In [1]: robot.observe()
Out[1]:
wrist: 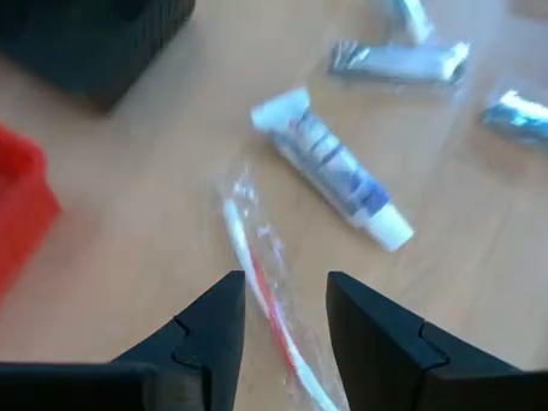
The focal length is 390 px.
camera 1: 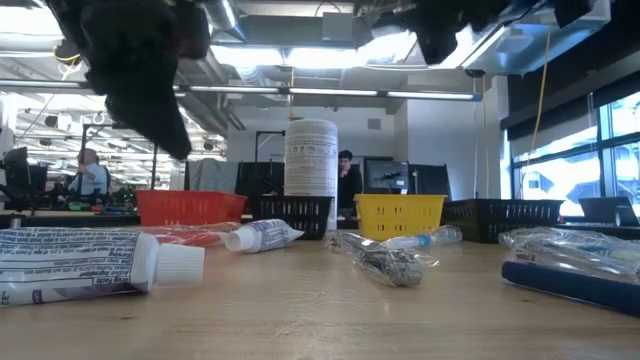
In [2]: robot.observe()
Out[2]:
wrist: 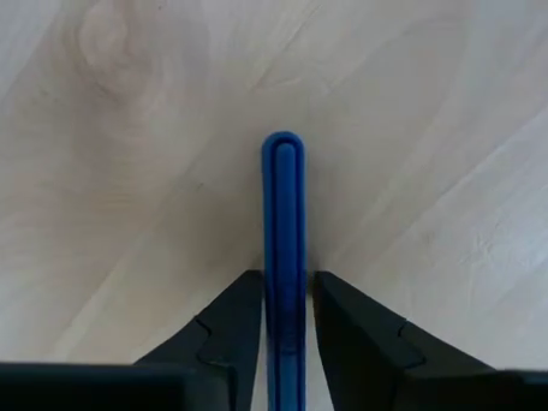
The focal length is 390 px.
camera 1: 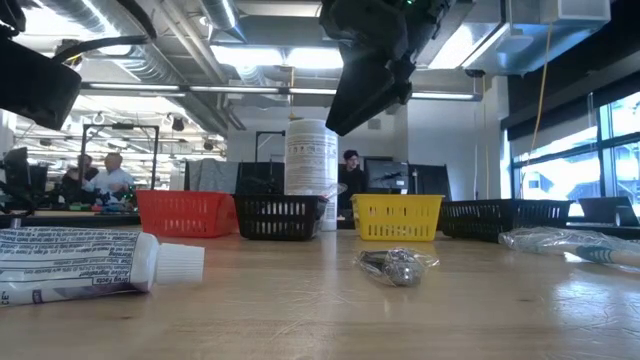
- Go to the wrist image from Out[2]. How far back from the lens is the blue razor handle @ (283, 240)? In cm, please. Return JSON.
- {"result_cm": 10}
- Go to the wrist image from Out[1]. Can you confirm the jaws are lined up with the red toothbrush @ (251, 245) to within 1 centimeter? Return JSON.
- {"result": false}
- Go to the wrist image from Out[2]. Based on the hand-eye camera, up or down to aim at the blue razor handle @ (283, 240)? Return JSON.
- {"result": "up"}
